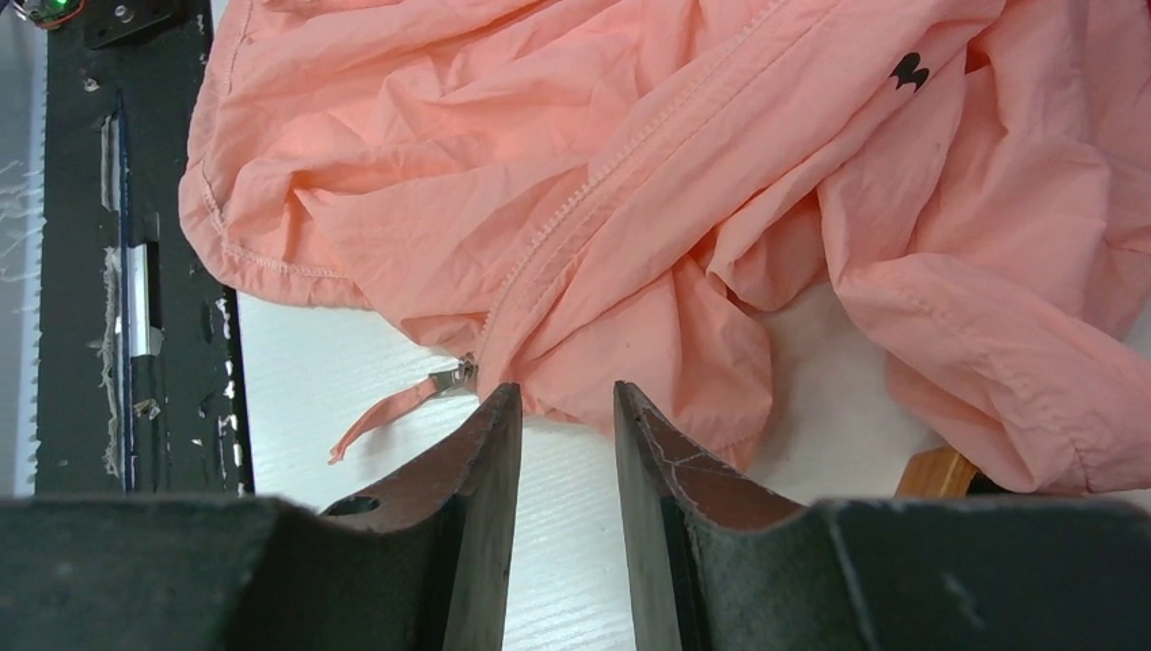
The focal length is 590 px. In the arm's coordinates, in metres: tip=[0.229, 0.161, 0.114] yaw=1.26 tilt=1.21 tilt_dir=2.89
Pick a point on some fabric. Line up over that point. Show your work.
Fabric: pixel (657, 200)
Going straight down, the gripper lands at: (612, 444)
Offset right in the picture ≈ 0.026 m
Offset up in the picture ≈ 0.078 m
Picture right, in the arm's axes = (cos(yaw), sin(yaw)) = (cos(1.26), sin(1.26)) = (0.306, 0.952)
Picture up, in the arm's axes = (-sin(yaw), cos(yaw)) = (-0.952, 0.306)
Move = offset right × picture right + offset up × picture up = 0.026 × (0.306, 0.952) + 0.078 × (-0.952, 0.306) = (-0.066, 0.049) m
New position = tip + move = (0.229, 0.161) + (-0.066, 0.049) = (0.163, 0.210) m
Distance to move = √((-0.066)² + 0.049²) = 0.082 m
Lined up already (within 0.02 m)? 0.082 ≥ 0.02, so no
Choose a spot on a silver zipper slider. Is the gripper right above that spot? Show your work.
Silver zipper slider: pixel (458, 379)
Going straight down, the gripper lands at: (612, 444)
Offset right in the picture ≈ -0.069 m
Offset up in the picture ≈ 0.031 m
Picture right, in the arm's axes = (cos(yaw), sin(yaw)) = (cos(1.26), sin(1.26)) = (0.306, 0.952)
Picture up, in the arm's axes = (-sin(yaw), cos(yaw)) = (-0.952, 0.306)
Move = offset right × picture right + offset up × picture up = -0.069 × (0.306, 0.952) + 0.031 × (-0.952, 0.306) = (-0.051, -0.056) m
New position = tip + move = (0.229, 0.161) + (-0.051, -0.056) = (0.178, 0.105) m
Distance to move = √((-0.051)² + (-0.056)²) = 0.076 m
Lined up (within 0.02 m)? 0.076 ≥ 0.02, so no
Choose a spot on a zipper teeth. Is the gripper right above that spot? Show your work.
Zipper teeth: pixel (657, 122)
Going straight down, the gripper lands at: (612, 444)
Offset right in the picture ≈ 0.027 m
Offset up in the picture ≈ 0.105 m
Picture right, in the arm's axes = (cos(yaw), sin(yaw)) = (cos(1.26), sin(1.26)) = (0.306, 0.952)
Picture up, in the arm's axes = (-sin(yaw), cos(yaw)) = (-0.952, 0.306)
Move = offset right × picture right + offset up × picture up = 0.027 × (0.306, 0.952) + 0.105 × (-0.952, 0.306) = (-0.092, 0.058) m
New position = tip + move = (0.229, 0.161) + (-0.092, 0.058) = (0.137, 0.219) m
Distance to move = √((-0.092)² + 0.058²) = 0.109 m
Lined up (within 0.02 m)? 0.109 ≥ 0.02, so no
